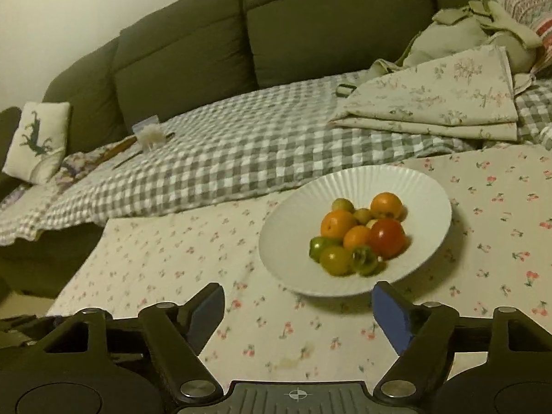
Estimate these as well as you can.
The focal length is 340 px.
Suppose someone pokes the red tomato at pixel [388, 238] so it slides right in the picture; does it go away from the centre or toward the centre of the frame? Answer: away from the centre
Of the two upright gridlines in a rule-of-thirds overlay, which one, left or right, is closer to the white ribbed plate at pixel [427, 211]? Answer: right
